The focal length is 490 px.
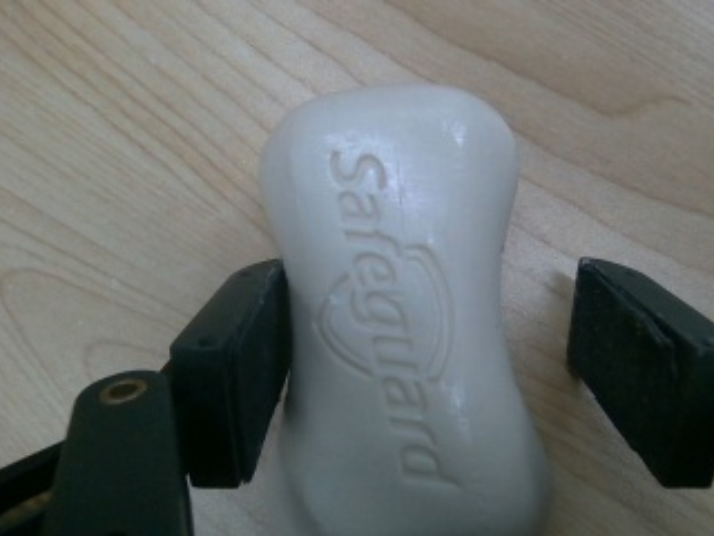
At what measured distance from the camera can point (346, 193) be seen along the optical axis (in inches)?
2.89

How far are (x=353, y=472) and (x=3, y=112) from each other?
13.1cm

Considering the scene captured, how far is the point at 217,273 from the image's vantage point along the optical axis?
0.386ft

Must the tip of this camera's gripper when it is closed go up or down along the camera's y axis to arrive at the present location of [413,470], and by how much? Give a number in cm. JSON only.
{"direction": "down", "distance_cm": 2.2}

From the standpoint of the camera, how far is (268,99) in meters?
0.123

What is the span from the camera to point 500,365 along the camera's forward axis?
0.235 feet

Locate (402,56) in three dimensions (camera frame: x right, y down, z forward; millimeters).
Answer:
(12, -52, 119)

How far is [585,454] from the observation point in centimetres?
10.0

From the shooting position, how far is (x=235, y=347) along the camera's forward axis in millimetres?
64

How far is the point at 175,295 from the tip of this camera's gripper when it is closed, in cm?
6.1

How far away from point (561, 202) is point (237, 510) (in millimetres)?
100

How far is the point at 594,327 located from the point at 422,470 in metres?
0.039

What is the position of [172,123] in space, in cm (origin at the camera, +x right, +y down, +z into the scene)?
(-4.6, -3.6, 12.5)

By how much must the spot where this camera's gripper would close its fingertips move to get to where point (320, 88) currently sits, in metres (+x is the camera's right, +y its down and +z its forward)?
(-0.026, -0.051, 0.010)

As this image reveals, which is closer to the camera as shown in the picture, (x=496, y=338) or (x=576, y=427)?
(x=496, y=338)

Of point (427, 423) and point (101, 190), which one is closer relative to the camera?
point (427, 423)

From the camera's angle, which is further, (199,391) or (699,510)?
(699,510)

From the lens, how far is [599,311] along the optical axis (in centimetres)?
7.9

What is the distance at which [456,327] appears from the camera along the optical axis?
7.0 cm

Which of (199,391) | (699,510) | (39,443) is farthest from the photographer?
(39,443)

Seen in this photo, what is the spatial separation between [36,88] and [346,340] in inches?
4.61

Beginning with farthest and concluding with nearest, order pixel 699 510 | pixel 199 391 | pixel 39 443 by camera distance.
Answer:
pixel 39 443, pixel 699 510, pixel 199 391

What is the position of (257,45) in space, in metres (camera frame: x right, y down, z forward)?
(-0.025, -0.057, 0.125)

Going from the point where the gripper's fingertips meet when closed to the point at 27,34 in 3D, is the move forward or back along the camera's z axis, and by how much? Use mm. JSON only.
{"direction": "forward", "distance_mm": 24}

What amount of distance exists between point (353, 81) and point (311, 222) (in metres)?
0.060

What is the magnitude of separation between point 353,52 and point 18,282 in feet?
0.328

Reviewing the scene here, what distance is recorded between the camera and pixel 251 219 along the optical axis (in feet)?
0.388
